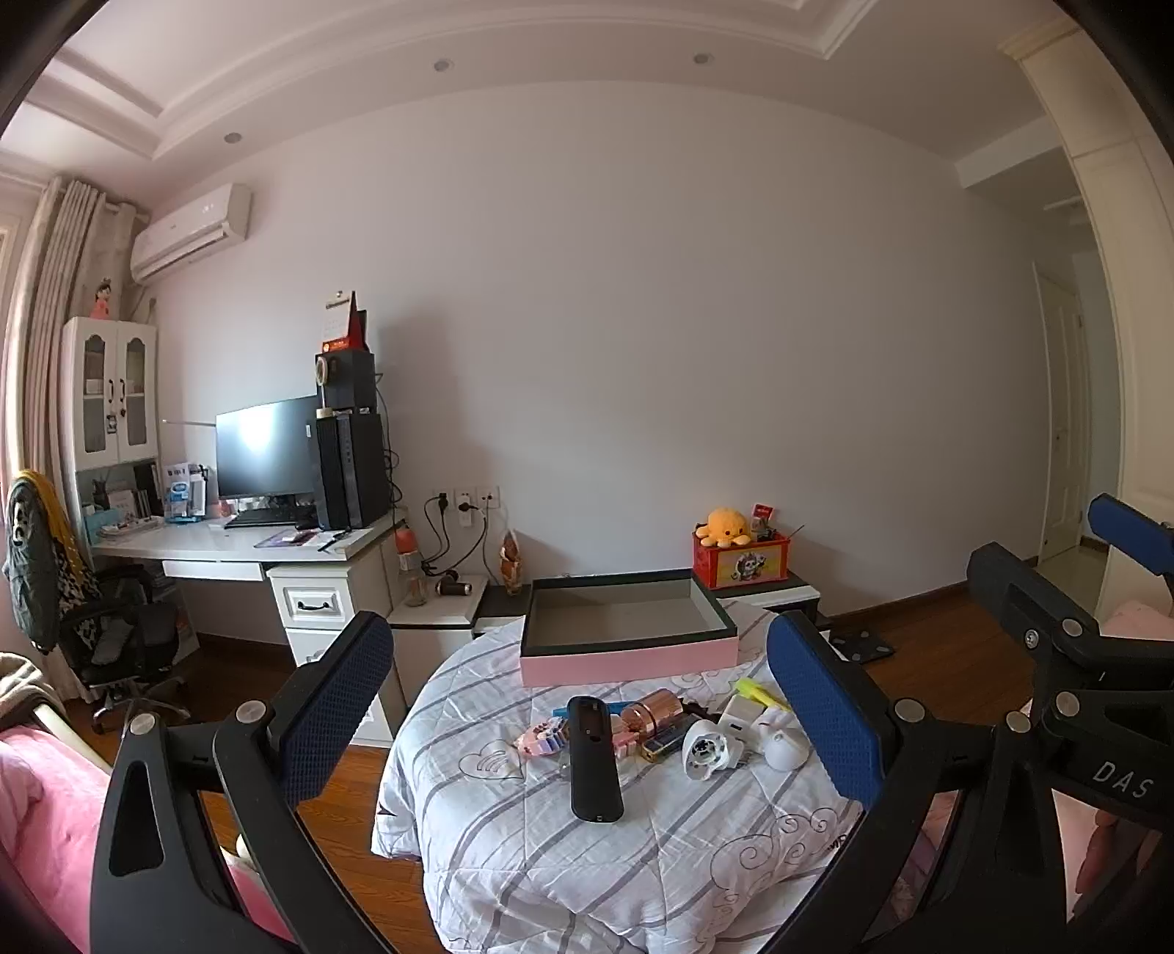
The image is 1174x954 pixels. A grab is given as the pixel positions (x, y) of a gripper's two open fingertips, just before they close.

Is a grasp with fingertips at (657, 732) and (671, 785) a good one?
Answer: No

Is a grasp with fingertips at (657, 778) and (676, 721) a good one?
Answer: No

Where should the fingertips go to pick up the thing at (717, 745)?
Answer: [[677, 743], [749, 759]]

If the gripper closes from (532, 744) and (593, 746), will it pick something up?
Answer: No

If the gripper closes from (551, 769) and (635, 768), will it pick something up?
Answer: Yes

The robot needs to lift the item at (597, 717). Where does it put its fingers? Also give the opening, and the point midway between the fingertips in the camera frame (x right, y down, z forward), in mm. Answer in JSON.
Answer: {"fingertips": [[561, 771], [626, 765]], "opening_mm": 60, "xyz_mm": [17, 261, 353]}

